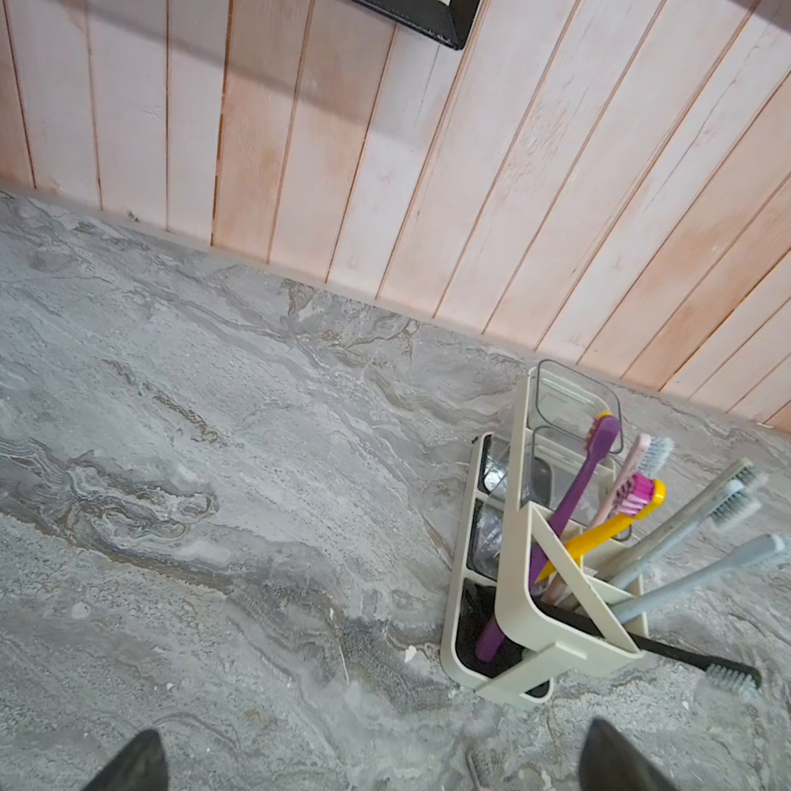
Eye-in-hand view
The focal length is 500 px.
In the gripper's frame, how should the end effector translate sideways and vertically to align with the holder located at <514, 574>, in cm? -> Move the gripper 8.2cm right and 10.1cm down.
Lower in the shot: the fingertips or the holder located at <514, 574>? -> The fingertips are lower in the shot.
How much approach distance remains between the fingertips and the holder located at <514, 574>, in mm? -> Looks like 172mm.
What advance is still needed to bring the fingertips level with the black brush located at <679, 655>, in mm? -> Around 125mm to go.
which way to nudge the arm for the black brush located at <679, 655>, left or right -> Confirmed: right.
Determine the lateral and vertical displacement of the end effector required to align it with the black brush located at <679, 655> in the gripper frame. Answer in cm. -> The gripper should go 15.7cm right and 11.3cm down.
